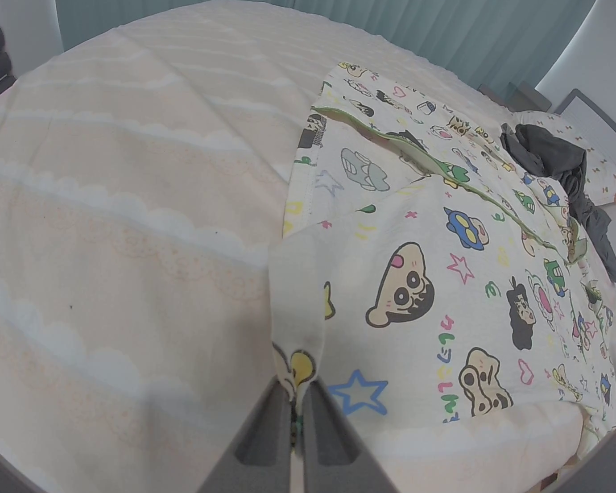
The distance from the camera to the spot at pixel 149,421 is seven centimetres.
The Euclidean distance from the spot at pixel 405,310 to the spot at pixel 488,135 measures forty-five centimetres.
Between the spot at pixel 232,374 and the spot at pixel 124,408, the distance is five centimetres.
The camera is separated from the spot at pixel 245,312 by ten centimetres.
